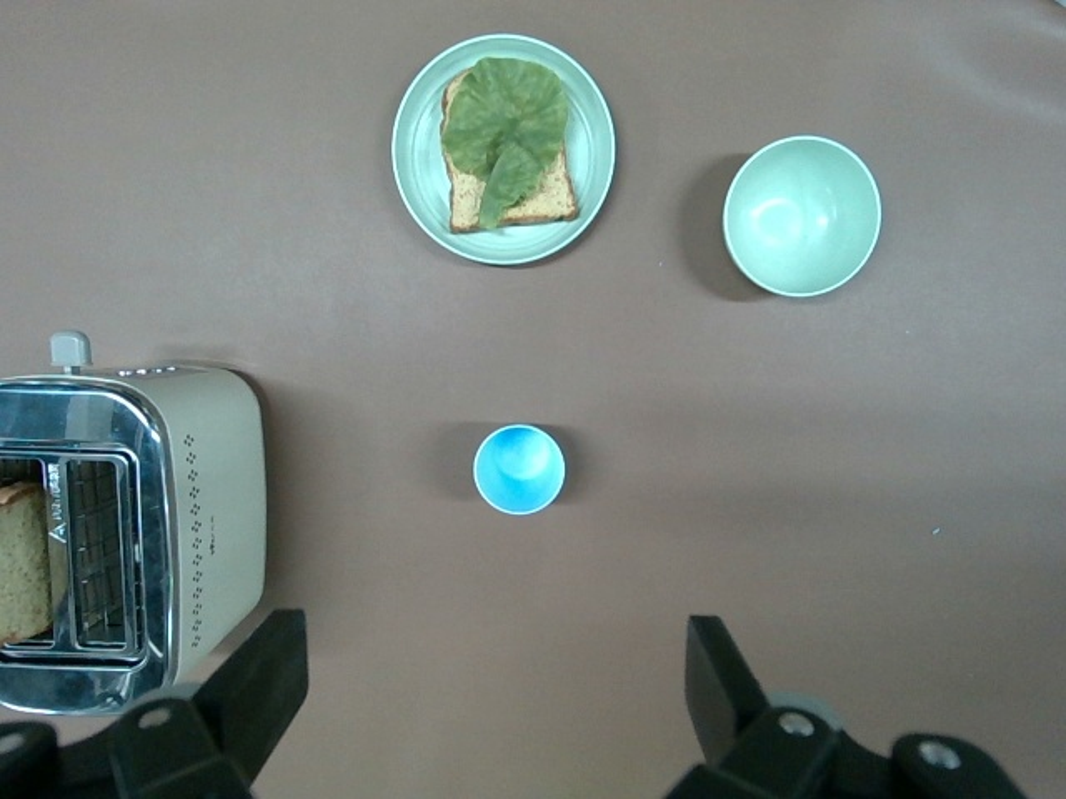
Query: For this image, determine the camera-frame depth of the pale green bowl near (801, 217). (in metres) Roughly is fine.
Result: 0.59
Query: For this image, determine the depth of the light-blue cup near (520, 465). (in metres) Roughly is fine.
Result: 0.63
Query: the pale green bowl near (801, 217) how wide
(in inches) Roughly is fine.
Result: 5
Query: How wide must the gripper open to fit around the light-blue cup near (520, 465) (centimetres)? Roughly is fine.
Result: 8
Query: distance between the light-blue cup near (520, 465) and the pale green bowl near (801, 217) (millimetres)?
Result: 349
